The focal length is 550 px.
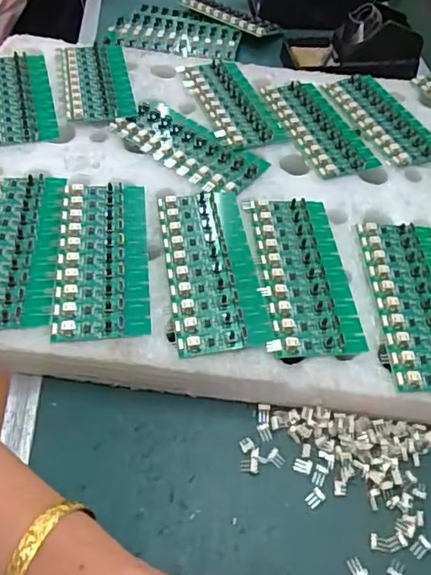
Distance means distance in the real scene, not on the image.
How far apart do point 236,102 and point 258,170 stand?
0.101 m

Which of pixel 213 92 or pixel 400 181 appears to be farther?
pixel 213 92

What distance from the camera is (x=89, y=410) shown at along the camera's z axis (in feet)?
1.215

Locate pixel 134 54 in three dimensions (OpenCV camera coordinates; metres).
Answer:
(-0.088, -0.252, 0.568)

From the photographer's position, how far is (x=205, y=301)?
0.375 m

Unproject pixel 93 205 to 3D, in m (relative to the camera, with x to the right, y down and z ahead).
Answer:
(-0.095, -0.064, 0.422)

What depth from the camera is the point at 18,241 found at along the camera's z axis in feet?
1.297

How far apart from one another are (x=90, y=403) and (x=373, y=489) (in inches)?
7.28

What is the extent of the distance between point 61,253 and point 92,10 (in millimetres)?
512

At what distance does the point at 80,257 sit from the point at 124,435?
12.4cm

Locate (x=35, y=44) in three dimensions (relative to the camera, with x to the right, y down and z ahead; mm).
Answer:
(-191, -258, 560)

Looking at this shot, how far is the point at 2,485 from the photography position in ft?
0.894

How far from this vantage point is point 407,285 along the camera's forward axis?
0.394 metres

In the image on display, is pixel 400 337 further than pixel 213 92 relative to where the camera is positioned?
No

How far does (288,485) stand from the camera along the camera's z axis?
34.7 centimetres

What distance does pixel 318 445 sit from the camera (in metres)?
0.358

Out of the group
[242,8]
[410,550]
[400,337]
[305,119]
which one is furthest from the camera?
[242,8]

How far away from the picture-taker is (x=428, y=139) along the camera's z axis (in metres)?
0.501

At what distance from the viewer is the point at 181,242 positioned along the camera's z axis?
1.321 feet

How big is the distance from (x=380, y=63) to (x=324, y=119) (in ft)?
0.496

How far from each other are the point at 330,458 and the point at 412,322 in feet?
0.346

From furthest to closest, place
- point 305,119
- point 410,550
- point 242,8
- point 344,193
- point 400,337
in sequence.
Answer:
point 242,8, point 305,119, point 344,193, point 400,337, point 410,550

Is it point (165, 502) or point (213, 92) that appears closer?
point (165, 502)
